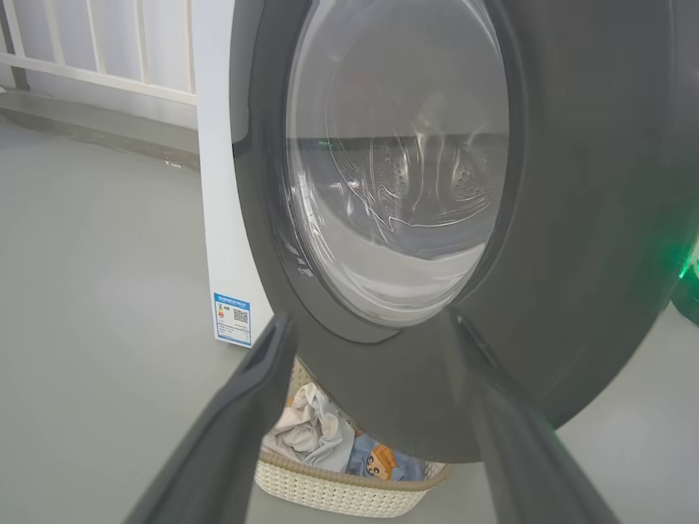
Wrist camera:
range to the spot at pixel (191, 364) (mm): 667
the spot at pixel (3, 54) camera range (mm): 1411
the spot at pixel (3, 54) to the spot at pixel (88, 461) dist (mm): 1729
